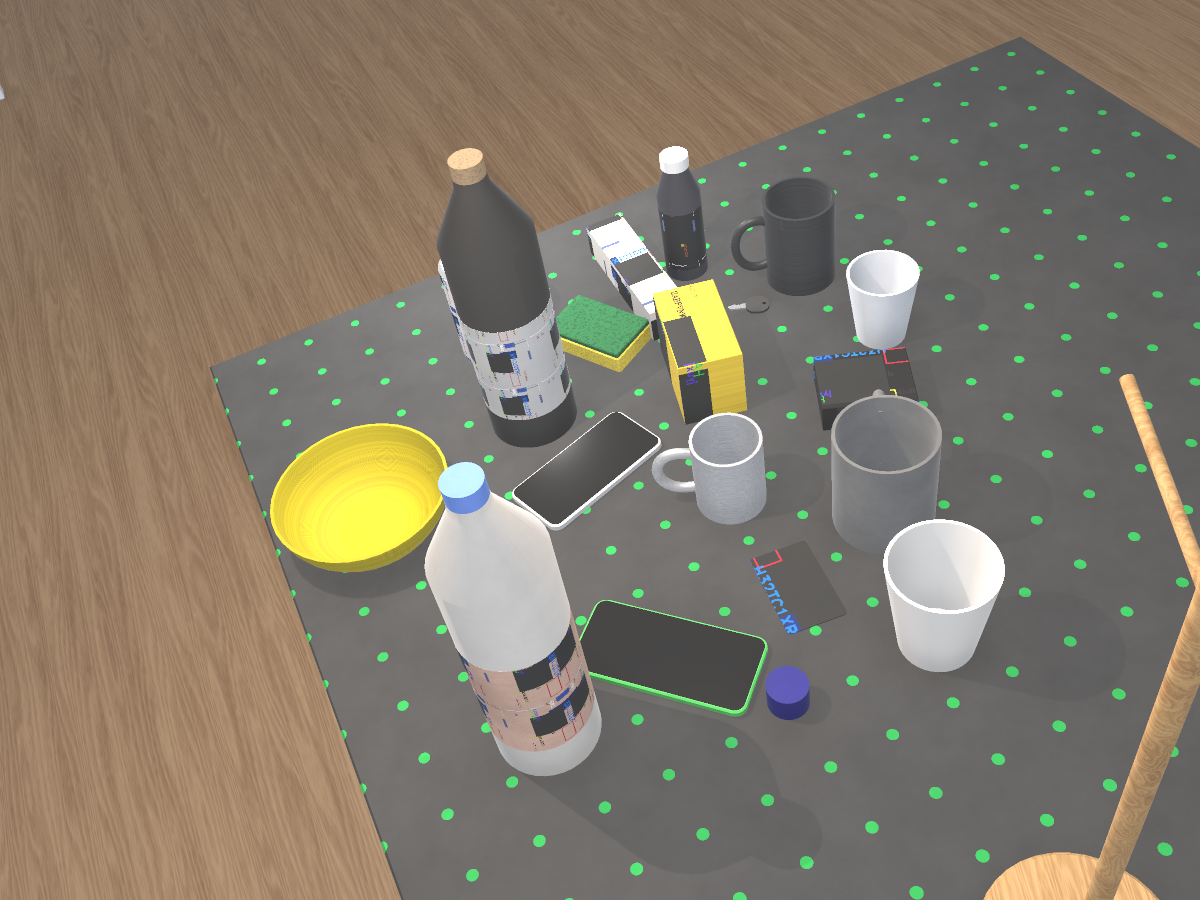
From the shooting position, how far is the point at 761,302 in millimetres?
1304

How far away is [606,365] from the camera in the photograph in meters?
1.270

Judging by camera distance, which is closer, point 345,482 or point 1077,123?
point 345,482

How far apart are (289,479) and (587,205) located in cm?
175.9

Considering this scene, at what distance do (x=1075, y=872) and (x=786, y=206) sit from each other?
73.1 centimetres

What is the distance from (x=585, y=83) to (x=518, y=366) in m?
2.204

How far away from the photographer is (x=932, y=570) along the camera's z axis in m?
0.988

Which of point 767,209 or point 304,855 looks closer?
point 767,209

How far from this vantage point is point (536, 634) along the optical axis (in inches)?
32.98

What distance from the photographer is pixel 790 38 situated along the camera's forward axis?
3158 millimetres

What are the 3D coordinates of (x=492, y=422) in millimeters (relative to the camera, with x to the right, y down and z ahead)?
(-107, -27, 1221)

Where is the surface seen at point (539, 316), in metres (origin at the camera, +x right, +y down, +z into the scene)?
(-0.055, -0.121, 1.110)

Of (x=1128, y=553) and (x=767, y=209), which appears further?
(x=767, y=209)

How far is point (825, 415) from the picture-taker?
1.156m

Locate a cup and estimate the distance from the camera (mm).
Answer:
(941, 582), 996 mm

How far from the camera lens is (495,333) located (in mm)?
1102

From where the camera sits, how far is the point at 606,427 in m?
1.206

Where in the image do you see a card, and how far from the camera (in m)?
(797, 587), 1.054 m

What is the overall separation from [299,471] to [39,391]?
1.739 metres
